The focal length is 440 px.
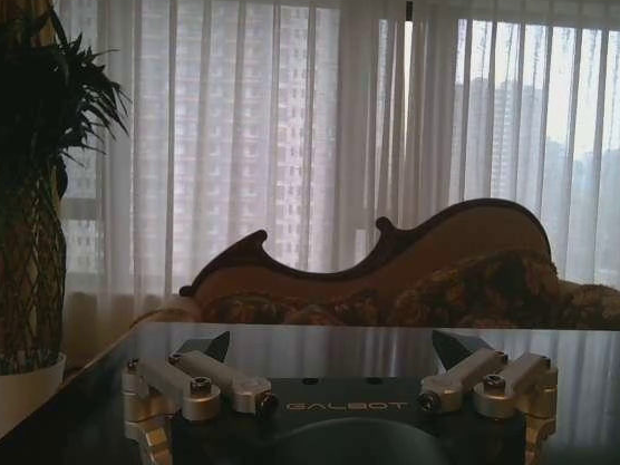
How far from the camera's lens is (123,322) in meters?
2.460

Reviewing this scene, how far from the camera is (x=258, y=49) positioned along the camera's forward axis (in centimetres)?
245.9

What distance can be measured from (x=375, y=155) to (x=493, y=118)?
757 mm

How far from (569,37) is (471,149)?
89.7cm

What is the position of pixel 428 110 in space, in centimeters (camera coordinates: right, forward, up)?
(69.6, 259.3, 71.5)

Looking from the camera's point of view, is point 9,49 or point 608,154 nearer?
point 9,49

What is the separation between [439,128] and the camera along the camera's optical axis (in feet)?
8.548

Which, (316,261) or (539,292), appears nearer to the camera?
(539,292)

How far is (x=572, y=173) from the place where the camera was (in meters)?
2.663

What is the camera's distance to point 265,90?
2.473 m

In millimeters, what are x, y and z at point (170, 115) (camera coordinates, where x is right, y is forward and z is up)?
(-771, 2430, 647)

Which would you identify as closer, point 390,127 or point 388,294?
point 388,294

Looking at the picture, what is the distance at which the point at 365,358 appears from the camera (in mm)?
543

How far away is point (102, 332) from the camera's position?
2.476 meters

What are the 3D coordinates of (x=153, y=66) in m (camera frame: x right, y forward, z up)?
(-0.860, 2.418, 0.914)

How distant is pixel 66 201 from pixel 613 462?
104.66 inches

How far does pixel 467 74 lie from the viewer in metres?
2.604

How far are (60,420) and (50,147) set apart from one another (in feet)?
5.425

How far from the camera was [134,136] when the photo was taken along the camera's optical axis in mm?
2425

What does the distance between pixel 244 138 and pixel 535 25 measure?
6.087ft

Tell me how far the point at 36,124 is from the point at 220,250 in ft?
3.619
